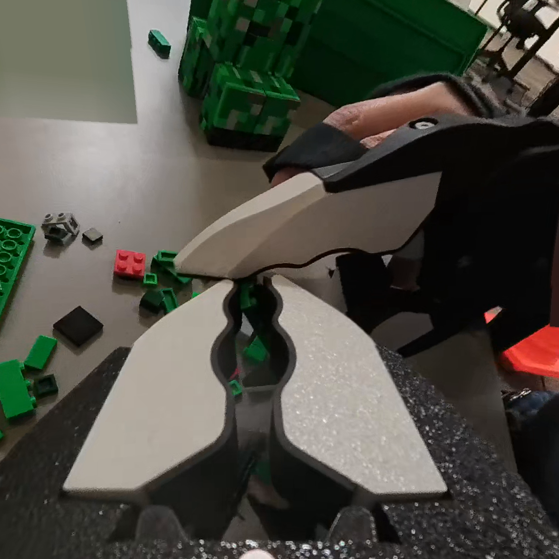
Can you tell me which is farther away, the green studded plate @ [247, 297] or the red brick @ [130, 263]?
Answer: The red brick
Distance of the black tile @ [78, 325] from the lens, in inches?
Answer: 6.9 in
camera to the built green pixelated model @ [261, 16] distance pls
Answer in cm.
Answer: 28.8 cm
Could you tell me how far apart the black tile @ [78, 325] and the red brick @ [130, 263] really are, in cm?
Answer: 4.7 cm
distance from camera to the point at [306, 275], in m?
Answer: 0.277 m
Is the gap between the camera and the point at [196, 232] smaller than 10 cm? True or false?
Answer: False
